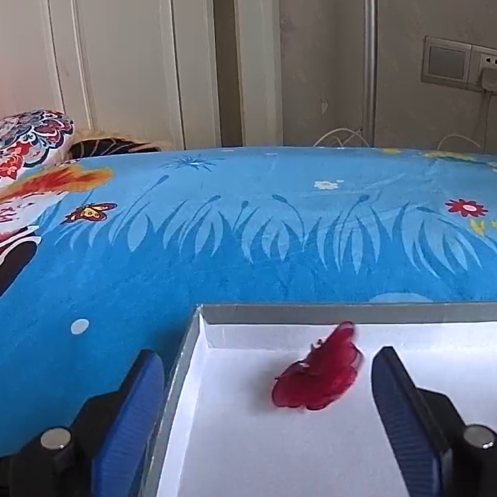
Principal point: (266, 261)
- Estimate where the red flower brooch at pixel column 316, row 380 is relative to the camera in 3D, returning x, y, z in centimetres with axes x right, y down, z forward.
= (2.2, 5.7, 18.1)
